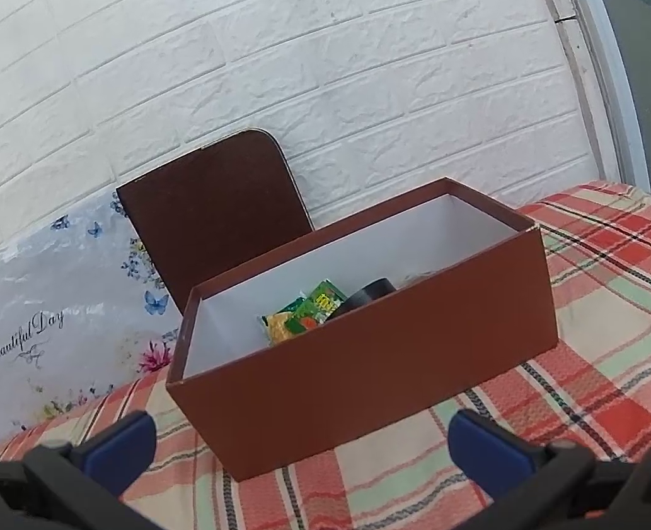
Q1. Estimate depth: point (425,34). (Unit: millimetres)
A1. 556 millimetres

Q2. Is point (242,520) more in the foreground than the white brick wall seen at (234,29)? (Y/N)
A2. Y

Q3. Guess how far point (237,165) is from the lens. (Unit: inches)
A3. 21.4 inches

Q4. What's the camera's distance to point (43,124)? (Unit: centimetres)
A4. 50.3 centimetres

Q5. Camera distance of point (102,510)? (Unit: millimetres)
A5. 61 millimetres

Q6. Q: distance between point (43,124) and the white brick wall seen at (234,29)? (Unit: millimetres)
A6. 269 millimetres

